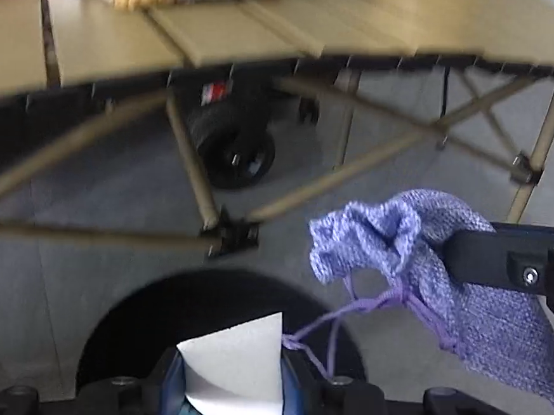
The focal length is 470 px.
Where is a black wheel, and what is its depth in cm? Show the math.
Position in the image: (235, 146)
Edges: (217, 103), (251, 185)
Apparent size = sqrt((251 - 217)^2 + (185 - 103)^2) = 89 px
Actual size ≈ 17.6 cm
Distance from the camera = focal length * actual size / apparent size = 470 * 17.6 / 89 = 92.9 cm
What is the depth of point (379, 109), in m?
0.344
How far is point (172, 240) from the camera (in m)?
0.361
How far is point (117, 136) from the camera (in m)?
1.091
